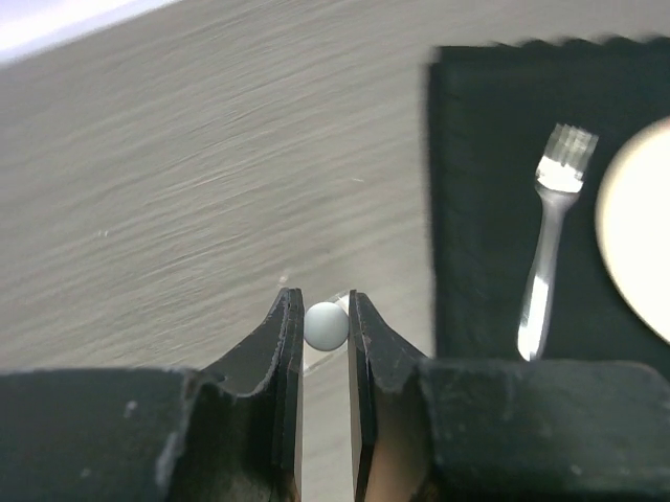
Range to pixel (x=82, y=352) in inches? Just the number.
14.1

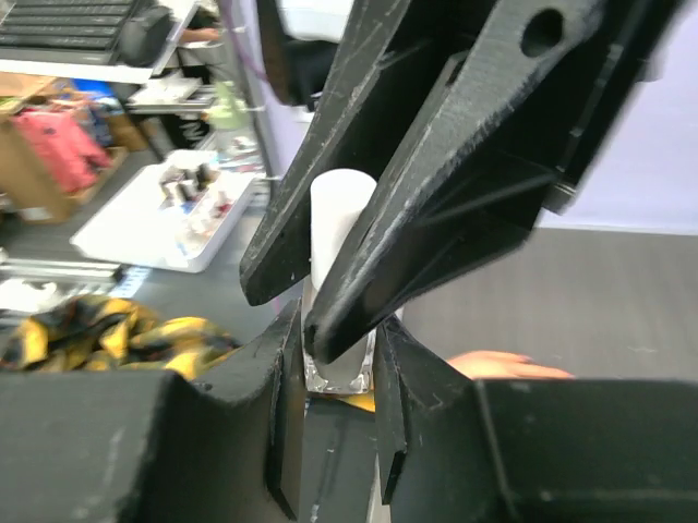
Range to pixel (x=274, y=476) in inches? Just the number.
2.8

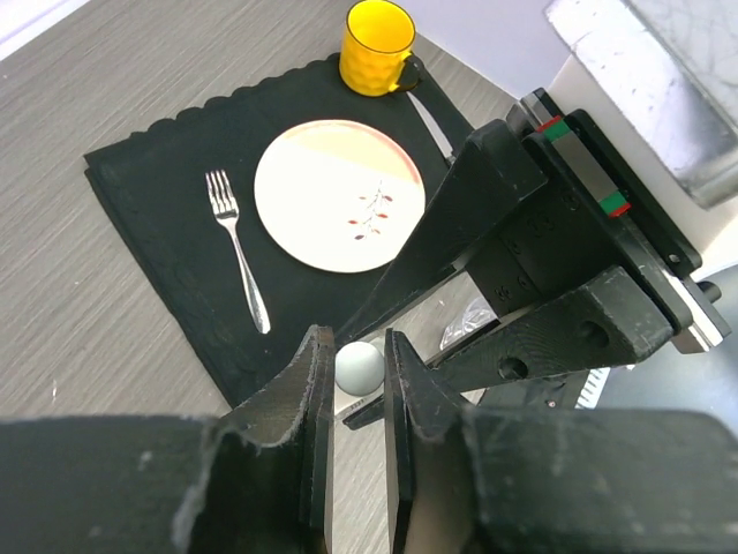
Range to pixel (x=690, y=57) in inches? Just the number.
2.4

